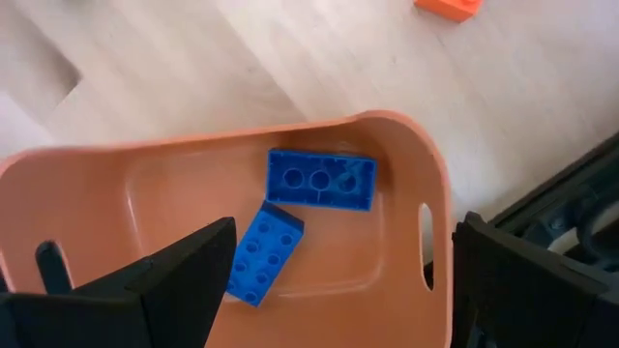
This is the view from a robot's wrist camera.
> Tell me how much farther the gripper must advance to line up with the orange tray located at <114, 199>. (in centimetres)
9.0
> What's the sideways correction so the jaws line up with the blue block located at <312, 179>, in centimetres? Positive means right.
-1.0
> how far ahead along the gripper direction is the blue block located at <312, 179>
(in centimetres)
7.7
> Looking at the image, how far left or right of the fingertips is the orange tray located at <114, 199>, in centimetres? Positive means right.
-14.0
